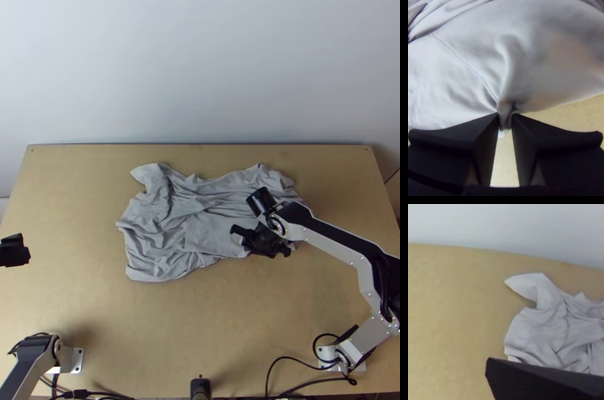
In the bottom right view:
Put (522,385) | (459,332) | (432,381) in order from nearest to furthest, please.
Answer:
(522,385), (432,381), (459,332)

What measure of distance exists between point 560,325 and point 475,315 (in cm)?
20.0

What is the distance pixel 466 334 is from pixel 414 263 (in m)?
0.240

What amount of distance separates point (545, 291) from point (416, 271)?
31.7 centimetres

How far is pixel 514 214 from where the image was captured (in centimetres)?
59.3

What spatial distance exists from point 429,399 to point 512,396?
328mm

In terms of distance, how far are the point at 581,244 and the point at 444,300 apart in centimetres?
47.4

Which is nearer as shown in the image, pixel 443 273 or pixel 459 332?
pixel 459 332

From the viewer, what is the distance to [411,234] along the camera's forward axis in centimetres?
58.9

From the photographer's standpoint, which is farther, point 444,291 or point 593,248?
point 593,248

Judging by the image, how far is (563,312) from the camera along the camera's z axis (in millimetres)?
537

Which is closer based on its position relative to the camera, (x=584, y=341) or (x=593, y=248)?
(x=584, y=341)

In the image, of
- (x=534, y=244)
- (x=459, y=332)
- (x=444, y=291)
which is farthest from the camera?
(x=534, y=244)

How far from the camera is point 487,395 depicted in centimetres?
39.6

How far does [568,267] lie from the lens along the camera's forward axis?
70.5cm

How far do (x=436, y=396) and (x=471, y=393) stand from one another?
0.064 metres

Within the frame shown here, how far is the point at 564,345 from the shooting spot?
503 mm

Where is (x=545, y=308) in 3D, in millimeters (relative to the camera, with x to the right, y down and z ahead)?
(93, 16, 532)

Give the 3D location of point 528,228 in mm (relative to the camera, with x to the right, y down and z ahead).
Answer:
(73, -204, 634)

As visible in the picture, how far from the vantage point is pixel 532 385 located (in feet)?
0.252

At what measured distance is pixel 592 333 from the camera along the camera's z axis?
0.526 meters

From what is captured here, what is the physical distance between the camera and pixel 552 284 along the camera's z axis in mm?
554

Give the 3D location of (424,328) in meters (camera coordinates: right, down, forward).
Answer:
(-0.164, 0.054, 0.443)
